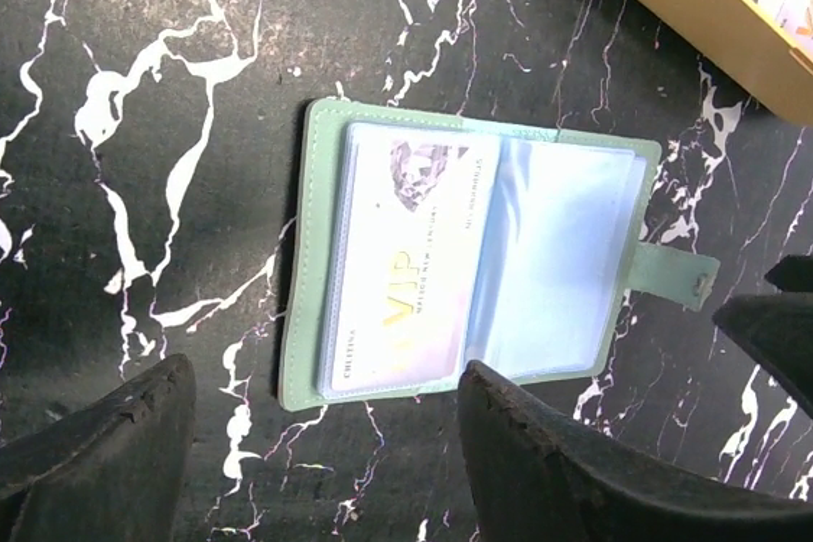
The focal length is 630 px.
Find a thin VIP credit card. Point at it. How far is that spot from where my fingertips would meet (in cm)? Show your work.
Where the fingertips would meet: at (324, 372), depth ≈ 14.9 cm
Thin VIP credit card: at (419, 172), depth ≈ 20.7 cm
Ahead = object depth - fingertip depth = 20.7 - 14.9 = 5.8 cm
Right of the fingertips ≈ 3.1 cm
Down from the fingertips ≈ -5.9 cm
Straight-line distance = √(ahead² + right² + down²) = √(5.8² + 3.1² + (-5.9)²) = 8.8 cm
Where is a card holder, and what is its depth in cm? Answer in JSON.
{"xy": [470, 255], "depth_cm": 22.5}
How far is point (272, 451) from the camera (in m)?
0.23
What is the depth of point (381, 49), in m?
0.20
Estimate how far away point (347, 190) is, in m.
0.20
